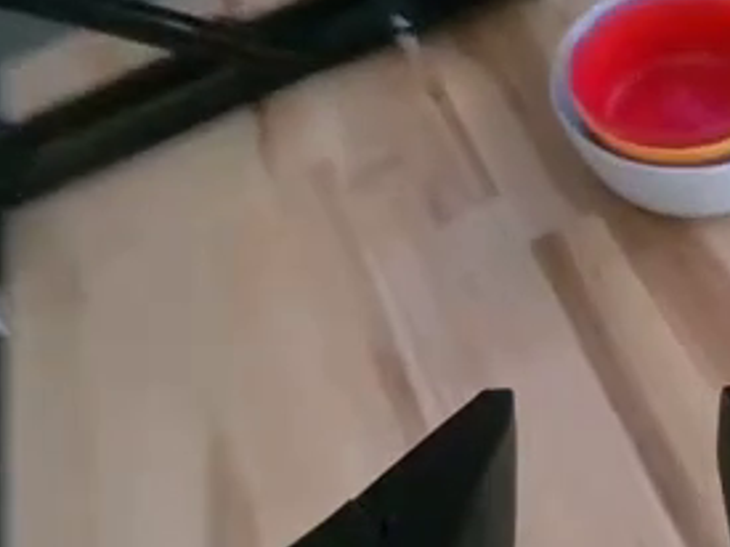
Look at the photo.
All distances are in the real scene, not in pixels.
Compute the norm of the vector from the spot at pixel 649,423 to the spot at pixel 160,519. 25.3 cm
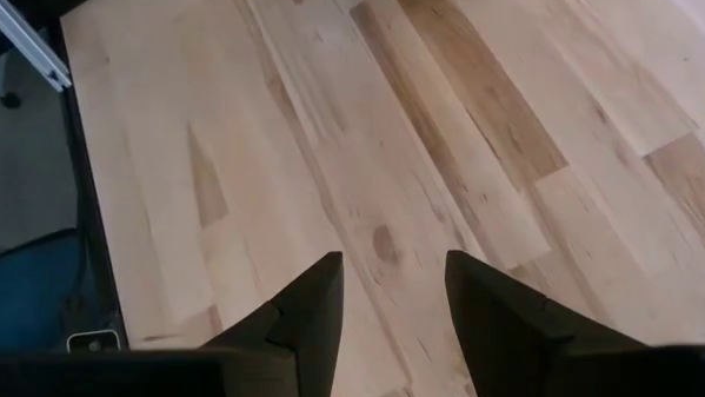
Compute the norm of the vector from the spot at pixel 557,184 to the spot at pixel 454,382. 16.4 cm
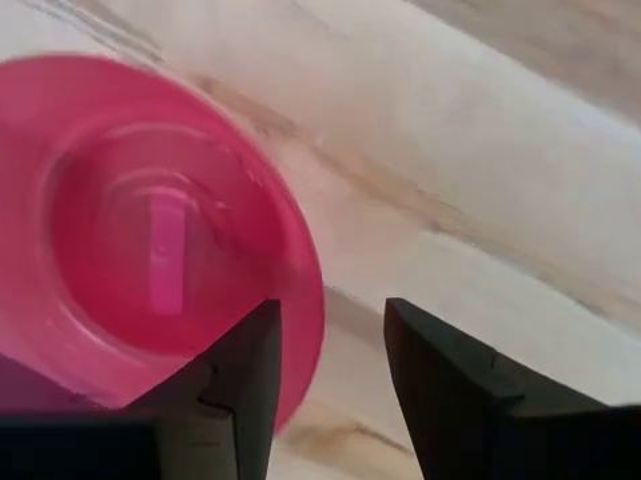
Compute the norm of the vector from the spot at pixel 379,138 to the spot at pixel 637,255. 9.6 cm
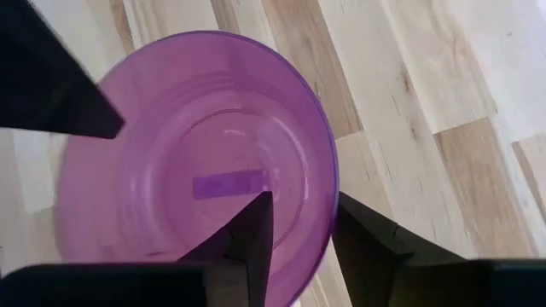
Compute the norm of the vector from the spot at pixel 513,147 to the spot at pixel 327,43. 15.3 cm
